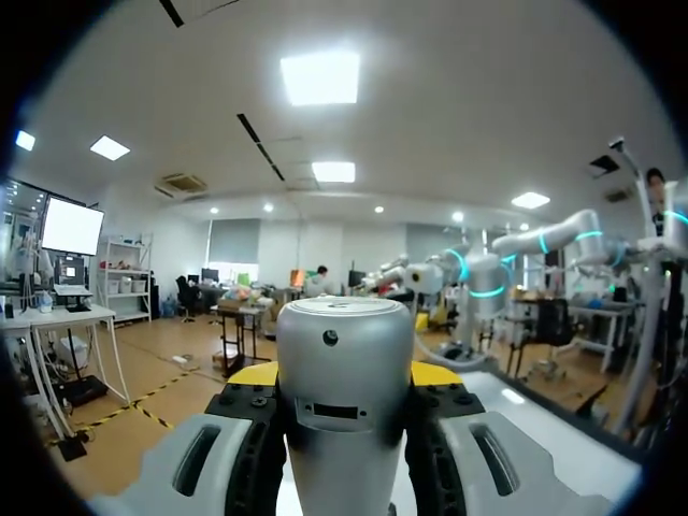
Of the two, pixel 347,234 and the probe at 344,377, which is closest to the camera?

The probe at 344,377 is closer to the camera.

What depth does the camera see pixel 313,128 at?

Looks like 7.0 ft.

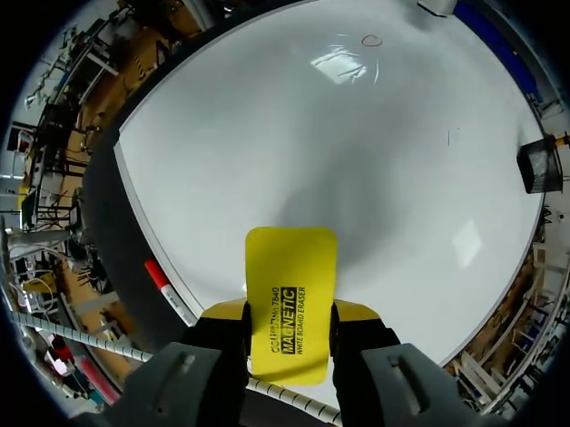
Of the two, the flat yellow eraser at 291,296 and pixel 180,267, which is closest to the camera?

The flat yellow eraser at 291,296 is closer to the camera.

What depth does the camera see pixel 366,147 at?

Looks like 0.5 ft.

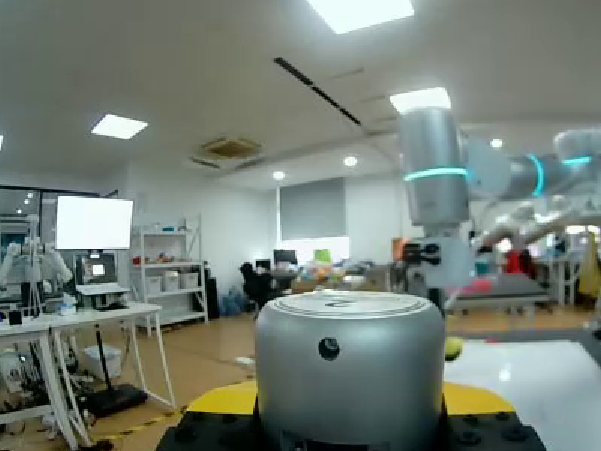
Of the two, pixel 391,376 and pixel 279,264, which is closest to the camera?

Pixel 391,376 is closer to the camera.

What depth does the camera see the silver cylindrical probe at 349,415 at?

Looks like 0.2 ft.

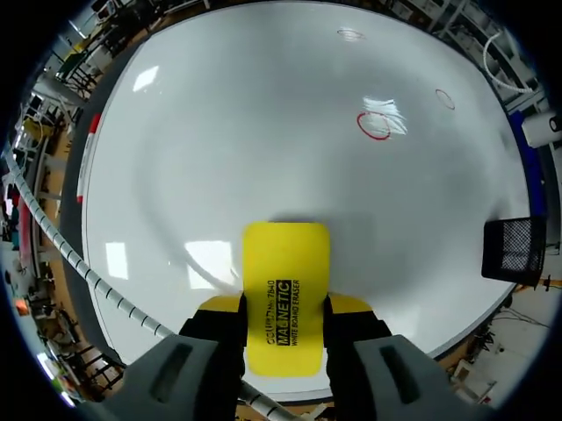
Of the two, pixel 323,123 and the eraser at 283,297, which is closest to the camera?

The eraser at 283,297 is closer to the camera.

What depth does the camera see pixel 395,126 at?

Looks like 0.4 ft.

